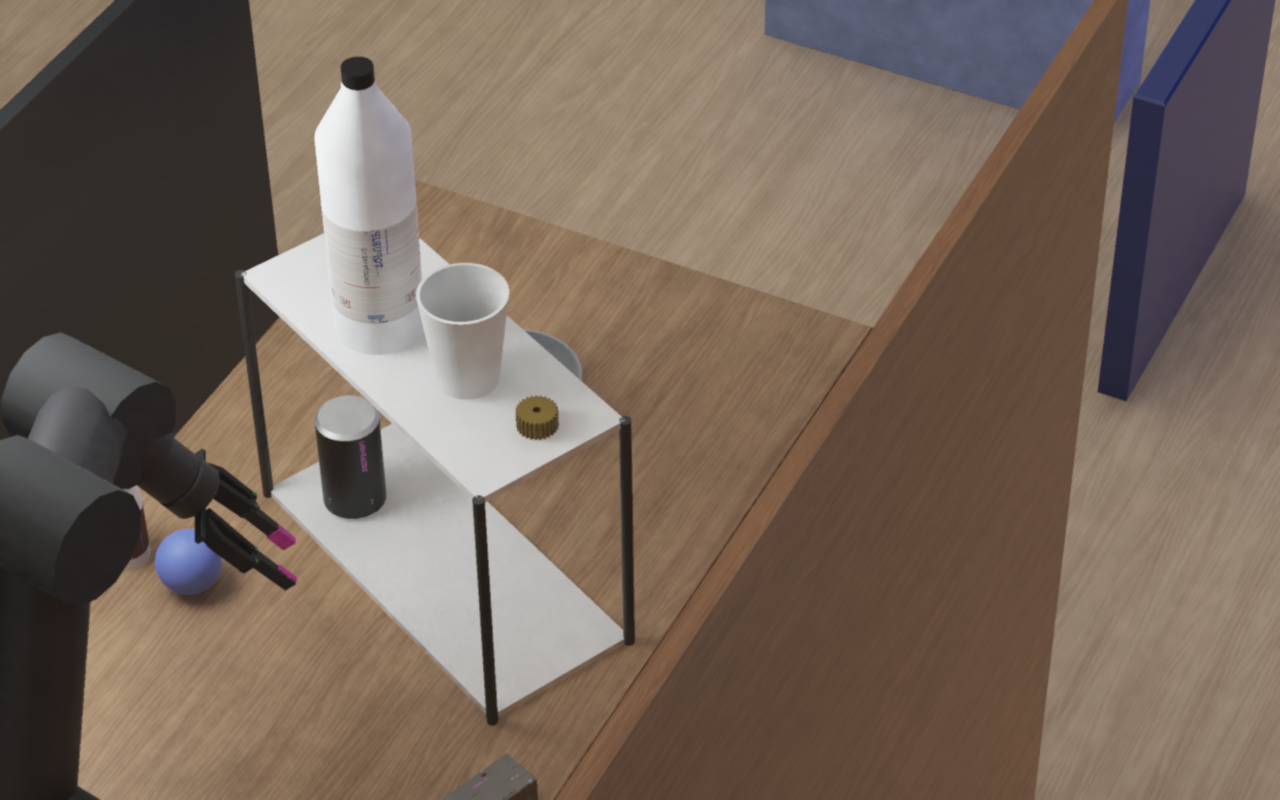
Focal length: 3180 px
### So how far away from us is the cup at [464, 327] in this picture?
2.91 meters

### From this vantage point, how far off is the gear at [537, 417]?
2.94 meters

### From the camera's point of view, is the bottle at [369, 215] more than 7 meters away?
no

